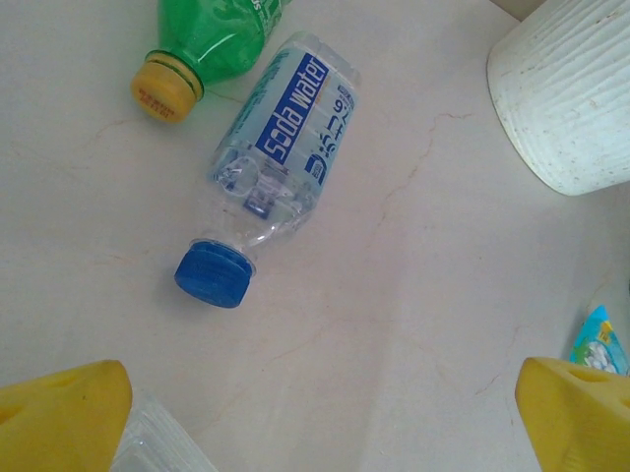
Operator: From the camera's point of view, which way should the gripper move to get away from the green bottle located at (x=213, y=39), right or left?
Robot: right
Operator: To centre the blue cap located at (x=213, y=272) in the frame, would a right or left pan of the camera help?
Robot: left
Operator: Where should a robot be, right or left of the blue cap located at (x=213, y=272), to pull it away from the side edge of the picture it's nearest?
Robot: right
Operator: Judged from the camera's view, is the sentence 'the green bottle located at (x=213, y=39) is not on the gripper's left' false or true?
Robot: false
